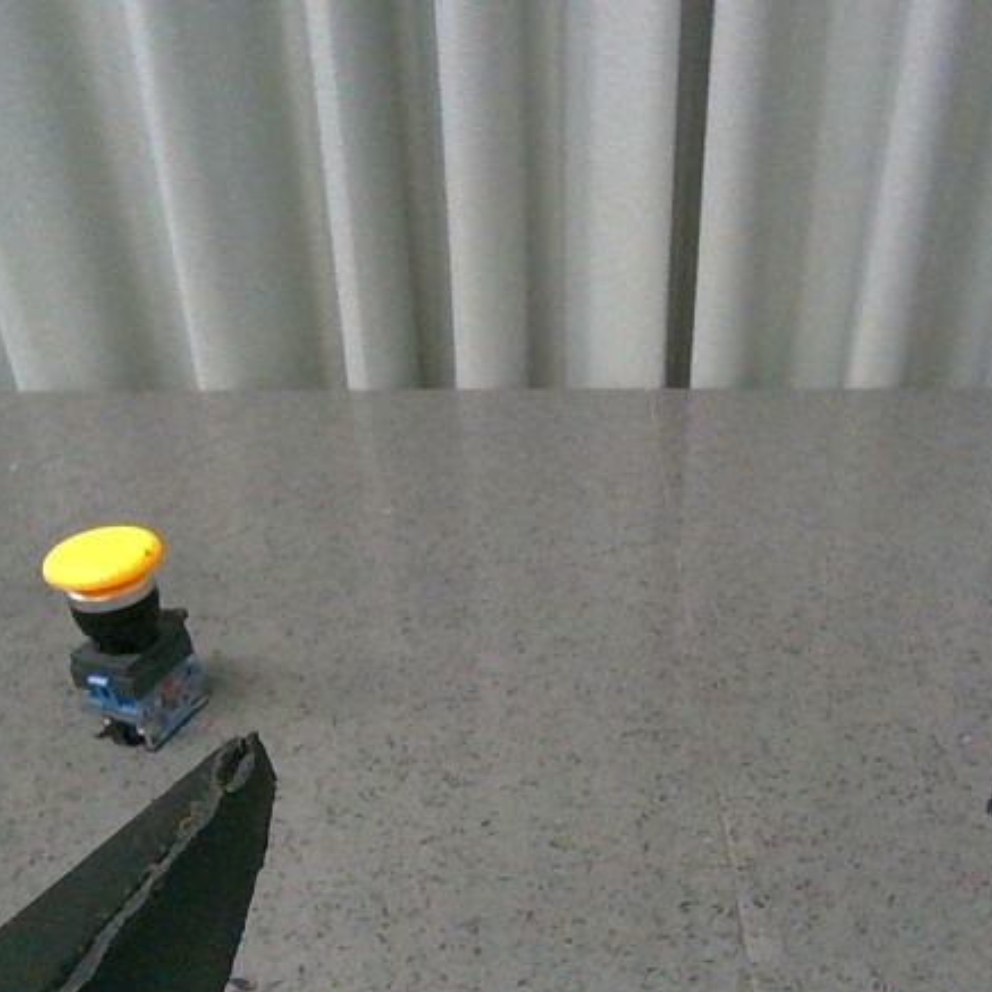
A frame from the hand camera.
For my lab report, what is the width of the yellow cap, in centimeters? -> 3.9 centimeters.
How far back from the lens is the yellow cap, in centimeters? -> 31.4 centimeters.
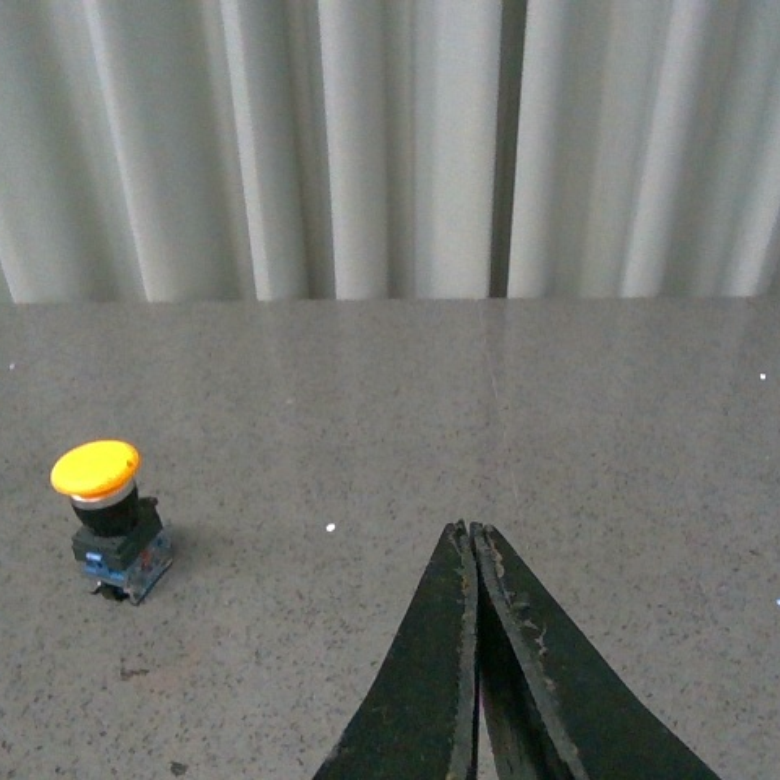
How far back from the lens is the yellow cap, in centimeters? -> 30.0 centimeters.
